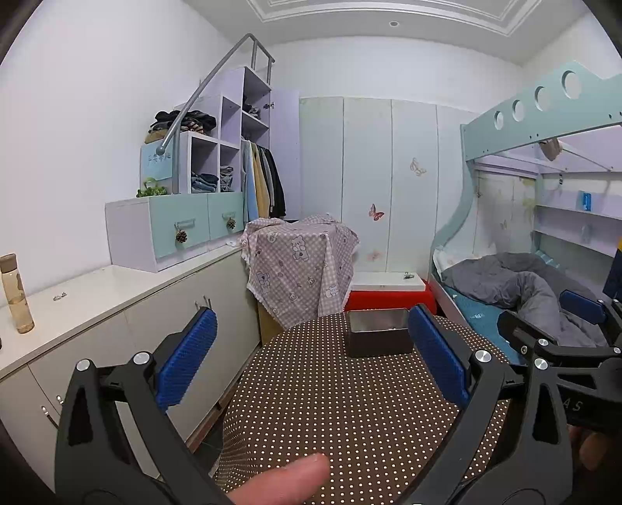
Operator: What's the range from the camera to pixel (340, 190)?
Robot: 1870 millimeters
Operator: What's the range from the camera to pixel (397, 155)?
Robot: 1730 millimeters
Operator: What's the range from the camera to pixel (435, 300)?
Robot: 1597 millimeters
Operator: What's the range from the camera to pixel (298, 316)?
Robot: 1290 millimeters
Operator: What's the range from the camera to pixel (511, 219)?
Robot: 1584 millimeters
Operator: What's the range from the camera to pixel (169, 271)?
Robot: 802 millimeters
